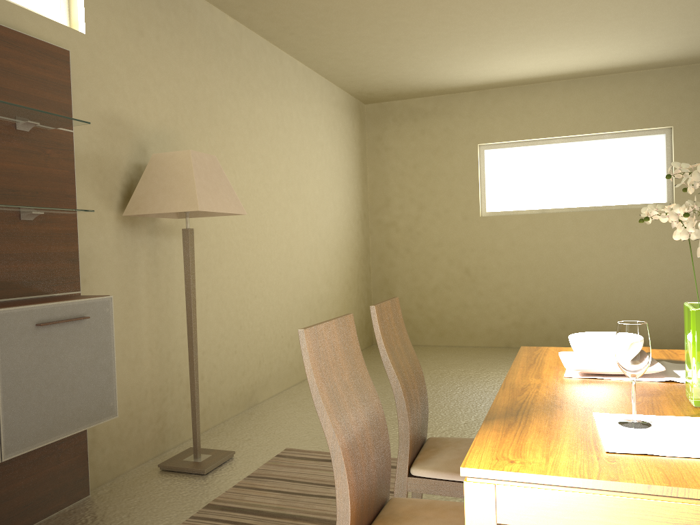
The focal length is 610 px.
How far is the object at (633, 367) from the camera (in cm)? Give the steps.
Opposite edges: (633, 320), (633, 428)
Actual size ≈ 24.3 cm
Apparent size = 428 - 320 = 108 px
Depth = focal length · actual size / apparent size = 610 · 24.3 / 108 = 137.2 cm
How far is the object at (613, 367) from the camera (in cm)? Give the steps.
Opposite edges: (561, 360), (664, 369)
Actual size ≈ 33.4 cm
Apparent size = √((664 - 561)² + (369 - 360)²) = 103 px
Depth = focal length · actual size / apparent size = 610 · 33.4 / 103 = 197.8 cm
